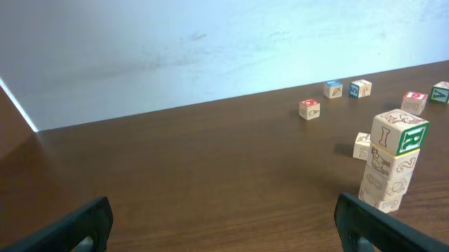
Q1. Is a gripper opening of 9.4 cm too small to fit around the pale wooden cube at (309, 105)?
A. No
B. Yes
A1. A

Q2. Work out the camera-relative left/right, up/down and forward/back move that takes the animal block at (360, 86) to the spot where the pale wooden cube at (309, 105) is.
A. 12.7 cm to the left; 4.5 cm up; 3.8 cm back
B. 12.7 cm to the left; 4.5 cm down; 3.8 cm back
C. 12.7 cm to the right; 4.5 cm down; 3.8 cm back
D. 12.7 cm to the right; 4.5 cm up; 3.8 cm back
A2. B

